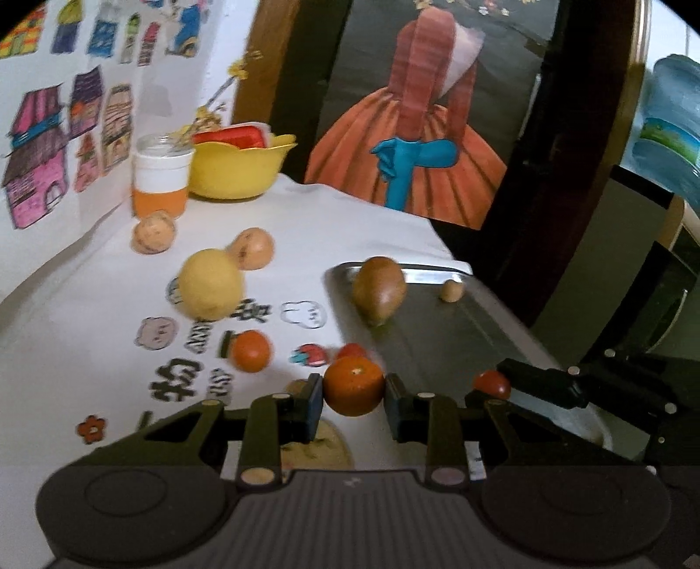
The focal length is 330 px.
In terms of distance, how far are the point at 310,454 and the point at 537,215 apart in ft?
3.386

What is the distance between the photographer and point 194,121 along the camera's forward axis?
0.348 m

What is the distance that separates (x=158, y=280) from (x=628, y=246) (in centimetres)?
90.3

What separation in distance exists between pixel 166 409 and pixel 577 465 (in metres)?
0.211

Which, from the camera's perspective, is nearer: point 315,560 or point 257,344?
point 315,560

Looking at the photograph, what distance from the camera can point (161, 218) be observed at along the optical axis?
0.952ft

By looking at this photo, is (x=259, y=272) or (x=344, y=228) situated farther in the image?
(x=344, y=228)

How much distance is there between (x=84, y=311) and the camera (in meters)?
0.208

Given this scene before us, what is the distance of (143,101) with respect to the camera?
29.1 centimetres

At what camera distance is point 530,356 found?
0.308 m

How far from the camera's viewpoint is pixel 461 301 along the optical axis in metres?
0.378

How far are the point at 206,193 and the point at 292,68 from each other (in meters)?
0.448

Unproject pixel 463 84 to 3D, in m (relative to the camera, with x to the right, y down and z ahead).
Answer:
(0.307, -0.616, 0.722)

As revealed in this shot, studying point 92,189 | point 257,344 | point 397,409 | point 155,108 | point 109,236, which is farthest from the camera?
point 155,108

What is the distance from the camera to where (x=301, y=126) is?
753 millimetres

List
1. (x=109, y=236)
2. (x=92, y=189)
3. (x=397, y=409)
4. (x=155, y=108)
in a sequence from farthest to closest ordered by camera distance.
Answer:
(x=155, y=108) → (x=109, y=236) → (x=92, y=189) → (x=397, y=409)

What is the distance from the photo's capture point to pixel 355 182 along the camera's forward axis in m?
0.871

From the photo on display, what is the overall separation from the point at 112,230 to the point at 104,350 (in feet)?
0.665

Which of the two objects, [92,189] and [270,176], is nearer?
[92,189]

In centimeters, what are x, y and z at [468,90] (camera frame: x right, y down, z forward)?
(32.6, -60.5, 73.4)

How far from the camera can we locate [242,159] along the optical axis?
1.314 feet

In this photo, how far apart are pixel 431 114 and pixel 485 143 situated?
7.90 inches

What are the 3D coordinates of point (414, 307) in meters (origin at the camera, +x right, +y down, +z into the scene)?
(0.065, 0.004, 0.346)
